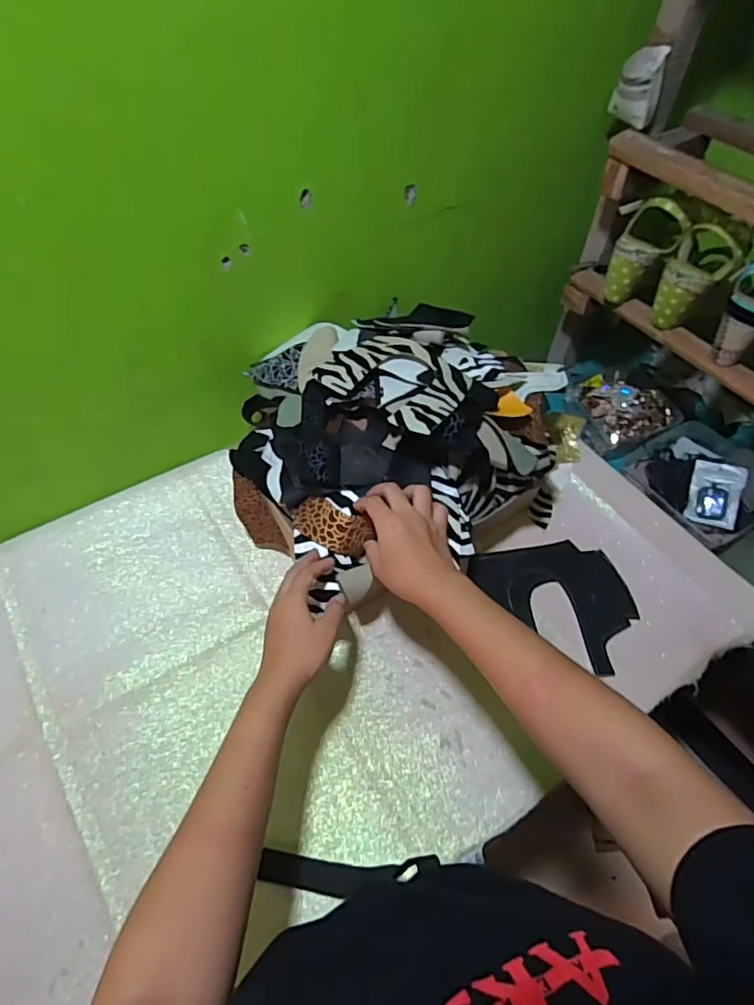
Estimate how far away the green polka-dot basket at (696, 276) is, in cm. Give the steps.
Edges: (650, 320), (736, 241)
Actual size ≈ 16.3 cm
Apparent size = √((736 - 650)² + (320 - 241)²) = 117 px
Focal length ≈ 550 px
Depth = focal length · actual size / apparent size = 550 · 16.3 / 117 = 76.6 cm
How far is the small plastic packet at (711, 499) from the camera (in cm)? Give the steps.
Edges: (722, 463), (707, 527)
Actual size ≈ 10.3 cm
Apparent size = √((722 - 707)² + (527 - 463)²) = 66 px
Depth = focal length · actual size / apparent size = 550 · 10.3 / 66 = 85.8 cm
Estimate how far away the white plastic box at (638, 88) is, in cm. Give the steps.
Edges: (664, 44), (634, 129)
Actual size ≈ 11.8 cm
Apparent size = √((664 - 634)² + (129 - 44)²) = 90 px
Depth = focal length · actual size / apparent size = 550 · 11.8 / 90 = 72.1 cm
